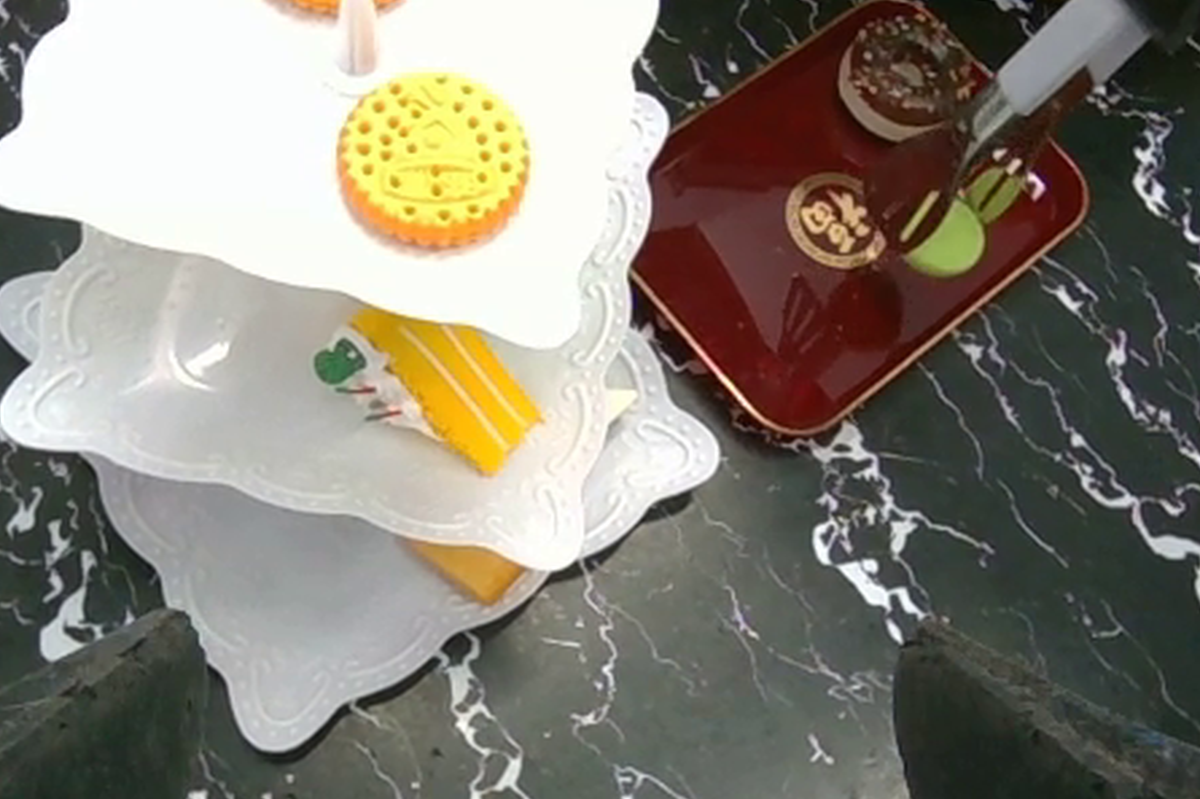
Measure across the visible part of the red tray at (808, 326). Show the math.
Physical size: about 16.9 cm
Edge pixels: (740, 85), (945, 334)
Size in the image = sqrt((945 - 740)^2 + (334 - 85)^2) = 323 px
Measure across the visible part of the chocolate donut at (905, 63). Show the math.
Physical size: about 6.8 cm
Edge pixels: (860, 119), (948, 32)
Size in the image = sqrt((948 - 860)^2 + (119 - 32)^2) = 124 px
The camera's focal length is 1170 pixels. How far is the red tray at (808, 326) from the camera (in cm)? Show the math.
Depth = focal length * physical size / size in the image = 1170 * 16.9 / 323 = 61.2 cm
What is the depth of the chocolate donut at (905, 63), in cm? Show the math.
Depth = focal length * physical size / size in the image = 1170 * 6.8 / 124 = 64.2 cm
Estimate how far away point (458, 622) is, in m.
0.51
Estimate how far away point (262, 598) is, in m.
0.50
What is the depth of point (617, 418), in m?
0.55
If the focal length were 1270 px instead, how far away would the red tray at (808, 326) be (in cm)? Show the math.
Depth = focal length * physical size / size in the image = 1270 * 16.9 / 323 = 66.4 cm
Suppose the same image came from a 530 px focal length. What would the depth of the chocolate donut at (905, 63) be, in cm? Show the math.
Depth = focal length * physical size / size in the image = 530 * 6.8 / 124 = 29.1 cm
